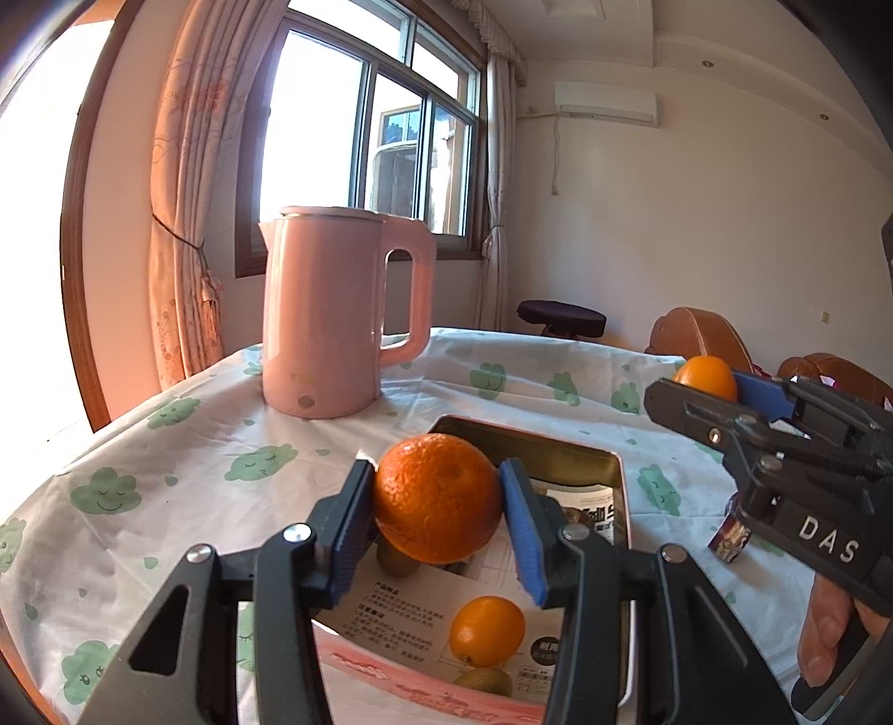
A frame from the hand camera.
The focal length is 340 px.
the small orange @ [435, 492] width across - 4.2 centimetres
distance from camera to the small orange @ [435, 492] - 10.0 centimetres
